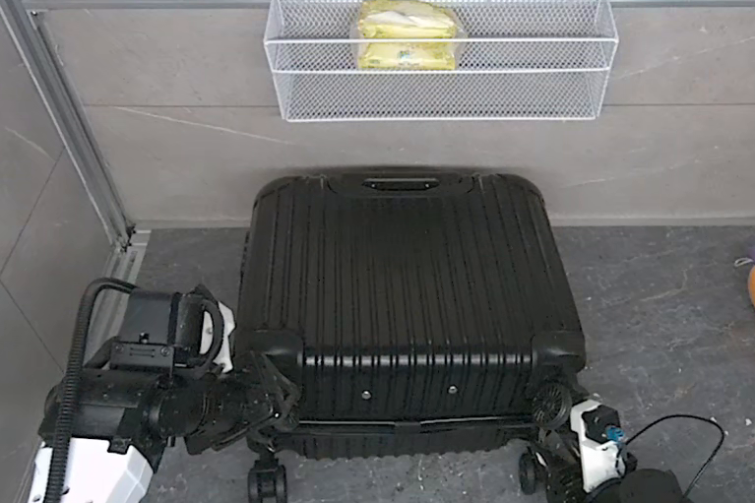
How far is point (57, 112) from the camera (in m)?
1.052
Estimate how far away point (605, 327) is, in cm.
110.1
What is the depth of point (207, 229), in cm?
122.8
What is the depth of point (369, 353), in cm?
76.4
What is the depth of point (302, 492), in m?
0.933
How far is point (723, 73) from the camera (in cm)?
104.8
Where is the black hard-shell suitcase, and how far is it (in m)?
(402, 329), 0.786 m
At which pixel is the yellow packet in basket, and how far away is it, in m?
(394, 32), 0.895 m
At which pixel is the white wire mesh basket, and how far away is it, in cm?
(372, 53), 88.2 cm
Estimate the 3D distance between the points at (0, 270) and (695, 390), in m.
0.965
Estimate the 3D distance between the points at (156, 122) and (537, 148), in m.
0.599
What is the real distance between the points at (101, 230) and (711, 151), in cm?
102.5
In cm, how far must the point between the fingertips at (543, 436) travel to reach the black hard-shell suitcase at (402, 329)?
23.3
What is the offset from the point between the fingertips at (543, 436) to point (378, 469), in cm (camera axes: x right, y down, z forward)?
-20.6, 5.9, 7.7
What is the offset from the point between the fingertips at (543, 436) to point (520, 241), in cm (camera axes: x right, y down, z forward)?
-2.5, -23.9, 3.2
